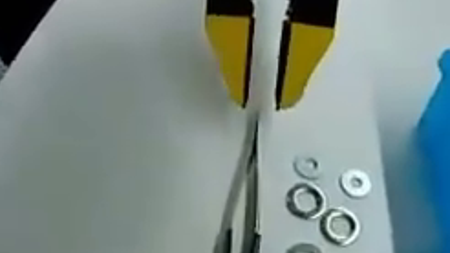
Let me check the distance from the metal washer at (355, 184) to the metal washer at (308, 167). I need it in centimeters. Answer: 2.6 cm
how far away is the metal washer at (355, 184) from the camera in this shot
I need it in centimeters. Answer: 19.2 cm
